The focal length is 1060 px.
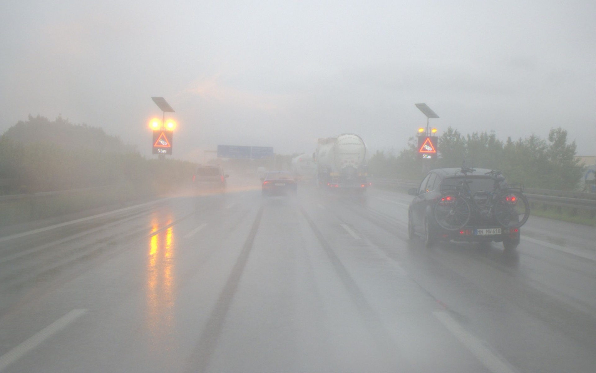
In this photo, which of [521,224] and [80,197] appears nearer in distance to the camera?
[521,224]

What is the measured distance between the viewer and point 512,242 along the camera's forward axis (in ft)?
61.2

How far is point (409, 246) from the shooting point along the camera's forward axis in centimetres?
1902

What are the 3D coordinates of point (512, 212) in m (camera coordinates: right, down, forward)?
(3.80, 0.53, 18.70)

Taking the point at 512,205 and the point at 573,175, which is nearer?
the point at 512,205

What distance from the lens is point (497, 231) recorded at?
18727 millimetres

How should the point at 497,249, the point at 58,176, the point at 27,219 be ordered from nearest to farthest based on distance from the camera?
the point at 497,249 < the point at 27,219 < the point at 58,176

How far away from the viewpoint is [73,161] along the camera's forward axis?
105ft

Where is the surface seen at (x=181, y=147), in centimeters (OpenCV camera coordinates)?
(-828, -249, 7672)

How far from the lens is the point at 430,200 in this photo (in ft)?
62.4

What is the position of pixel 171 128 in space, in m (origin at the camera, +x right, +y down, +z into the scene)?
(-9.01, -3.91, 76.75)

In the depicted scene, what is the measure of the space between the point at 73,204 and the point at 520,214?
1721 centimetres

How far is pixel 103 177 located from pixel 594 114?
18416mm

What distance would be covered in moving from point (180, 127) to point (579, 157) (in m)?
49.4

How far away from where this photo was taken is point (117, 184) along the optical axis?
43.6 meters

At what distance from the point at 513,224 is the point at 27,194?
47.3 feet

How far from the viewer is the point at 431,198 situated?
19.0 meters

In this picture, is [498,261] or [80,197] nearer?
[498,261]

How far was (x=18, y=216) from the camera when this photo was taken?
84.4 ft

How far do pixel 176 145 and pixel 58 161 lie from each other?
147ft

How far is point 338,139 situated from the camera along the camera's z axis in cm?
6411

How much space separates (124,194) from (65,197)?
35.4ft

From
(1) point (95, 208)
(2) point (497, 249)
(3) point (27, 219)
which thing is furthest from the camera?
(1) point (95, 208)
